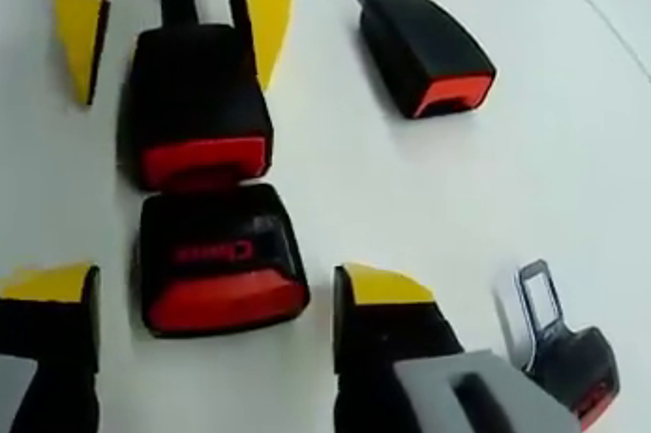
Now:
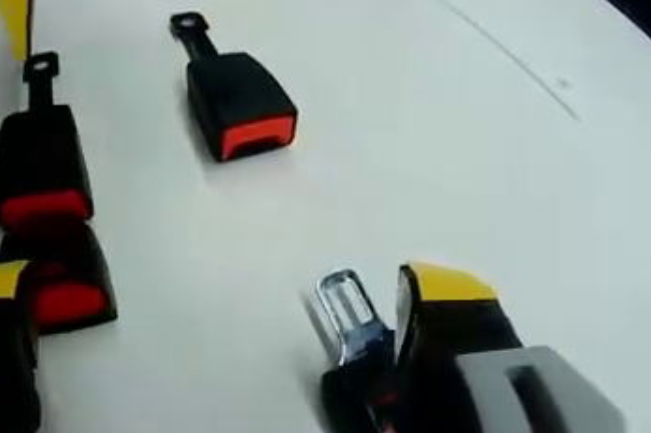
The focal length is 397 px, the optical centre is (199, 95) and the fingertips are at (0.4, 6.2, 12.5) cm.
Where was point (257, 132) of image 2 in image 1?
[455, 89]
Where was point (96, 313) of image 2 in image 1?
[286, 307]
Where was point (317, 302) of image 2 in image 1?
[512, 295]
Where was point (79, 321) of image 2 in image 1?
[266, 319]
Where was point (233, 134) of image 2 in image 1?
[434, 88]
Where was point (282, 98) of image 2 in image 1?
[479, 55]
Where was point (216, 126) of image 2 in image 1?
[417, 77]
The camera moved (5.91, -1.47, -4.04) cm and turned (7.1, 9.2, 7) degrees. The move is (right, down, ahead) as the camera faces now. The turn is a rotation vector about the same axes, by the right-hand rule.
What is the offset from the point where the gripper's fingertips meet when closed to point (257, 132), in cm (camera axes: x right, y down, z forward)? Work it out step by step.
Same point in image 1: (455, 89)
Lens distortion: too large to triangulate
Depth: about 21.2 cm
Right of the camera = (x - centre x) * depth / focal length = (257 - 199) * 21.2 / 397 = 3.1 cm
Down from the camera = (y - centre y) * depth / focal length = (132 - 95) * 21.2 / 397 = 2.0 cm
Offset = (right, down, depth) - fingertips = (3.1, 2.0, 21.2) - (0.4, 6.2, 12.5) = (2.7, -4.2, 8.7) cm
Would the fingertips close on that exact spot? no
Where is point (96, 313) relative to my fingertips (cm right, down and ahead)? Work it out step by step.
Same point in image 1: (286, 307)
Lens distortion: too large to triangulate
Depth: about 14.3 cm
Right of the camera: about -4.3 cm
Down from the camera: about 9.1 cm
Offset = (right, down, depth) - fingertips = (-4.3, 9.1, 14.3) - (0.4, 6.2, 12.5) = (-4.7, 2.9, 1.8) cm
Would the fingertips close on that exact spot? no
